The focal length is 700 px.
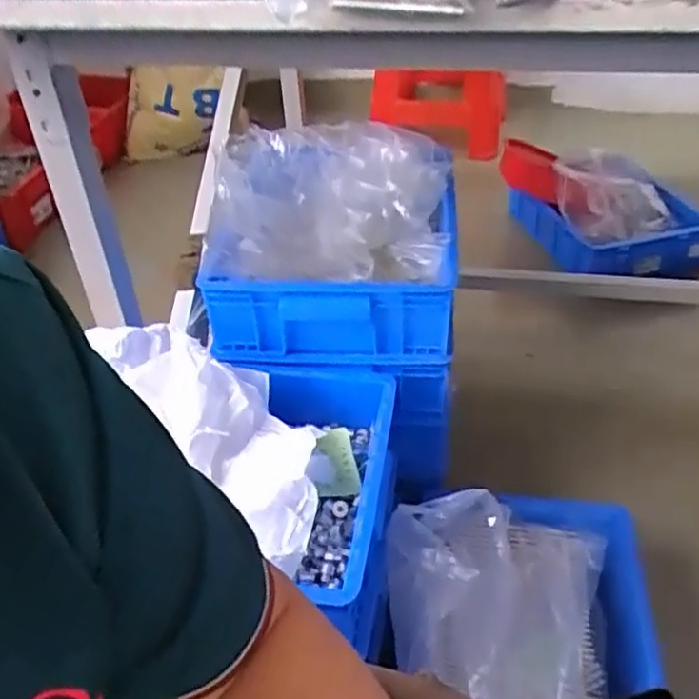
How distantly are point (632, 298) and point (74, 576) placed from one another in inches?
44.67

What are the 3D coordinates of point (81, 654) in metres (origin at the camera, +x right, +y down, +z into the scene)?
(-0.096, 0.109, 0.250)

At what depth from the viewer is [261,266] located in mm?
826

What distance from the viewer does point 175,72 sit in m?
1.633

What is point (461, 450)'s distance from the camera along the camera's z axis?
140.4 centimetres

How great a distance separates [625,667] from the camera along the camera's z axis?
77.9 centimetres

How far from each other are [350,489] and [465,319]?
609 mm

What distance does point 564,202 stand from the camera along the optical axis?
1.384 metres

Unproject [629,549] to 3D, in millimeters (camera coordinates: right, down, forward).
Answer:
(332, 237, 832)

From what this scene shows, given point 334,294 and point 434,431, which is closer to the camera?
point 334,294

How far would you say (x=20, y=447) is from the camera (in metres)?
0.216

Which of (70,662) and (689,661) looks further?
(689,661)

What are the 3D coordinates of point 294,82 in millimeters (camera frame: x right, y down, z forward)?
(-101, -492, 1290)

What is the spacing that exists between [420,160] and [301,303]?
0.275 m

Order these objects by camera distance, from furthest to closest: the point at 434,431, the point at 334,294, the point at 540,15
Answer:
1. the point at 434,431
2. the point at 334,294
3. the point at 540,15

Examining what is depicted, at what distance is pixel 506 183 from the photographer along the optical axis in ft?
4.824

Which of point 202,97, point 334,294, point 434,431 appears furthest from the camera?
point 202,97

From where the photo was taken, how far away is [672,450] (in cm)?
126.7

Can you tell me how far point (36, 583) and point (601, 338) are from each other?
1.163 meters

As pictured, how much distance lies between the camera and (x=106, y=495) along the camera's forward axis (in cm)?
24.8

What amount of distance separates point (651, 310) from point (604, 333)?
87mm

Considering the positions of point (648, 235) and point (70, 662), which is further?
point (648, 235)

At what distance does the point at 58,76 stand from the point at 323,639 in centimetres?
54.4
